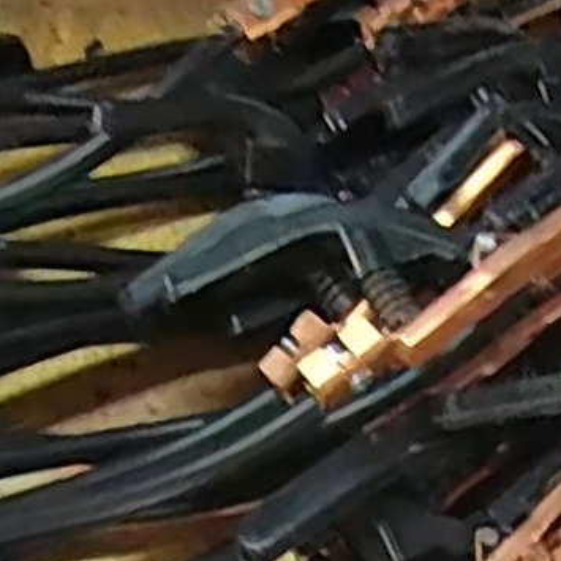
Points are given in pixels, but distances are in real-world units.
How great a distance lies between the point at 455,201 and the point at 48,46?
0.663 ft

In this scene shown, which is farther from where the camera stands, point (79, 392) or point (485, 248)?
point (79, 392)

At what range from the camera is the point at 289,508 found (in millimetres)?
257

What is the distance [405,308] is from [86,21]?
221mm

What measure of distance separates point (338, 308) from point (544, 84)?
106 mm

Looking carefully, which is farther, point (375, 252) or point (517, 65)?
point (517, 65)

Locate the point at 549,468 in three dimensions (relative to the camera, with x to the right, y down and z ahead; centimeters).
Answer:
(7.4, 5.1, 27.8)

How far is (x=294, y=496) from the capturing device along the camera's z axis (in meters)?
0.258

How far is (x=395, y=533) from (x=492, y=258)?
7.8 cm

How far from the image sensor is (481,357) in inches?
12.18

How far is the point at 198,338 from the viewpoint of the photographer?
0.343m

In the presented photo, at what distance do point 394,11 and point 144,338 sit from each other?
140mm

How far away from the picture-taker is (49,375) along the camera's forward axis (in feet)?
1.105

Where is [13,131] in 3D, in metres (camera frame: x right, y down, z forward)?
(-0.084, -0.047, 0.332)

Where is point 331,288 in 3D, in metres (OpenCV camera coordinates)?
(0.014, 0.002, 0.285)

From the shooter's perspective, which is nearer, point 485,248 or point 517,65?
point 485,248

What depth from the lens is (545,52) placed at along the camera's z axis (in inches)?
12.79

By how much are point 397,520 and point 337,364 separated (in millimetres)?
52

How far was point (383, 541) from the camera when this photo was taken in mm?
271

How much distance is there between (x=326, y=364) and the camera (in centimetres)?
25.0

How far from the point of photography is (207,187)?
0.365m
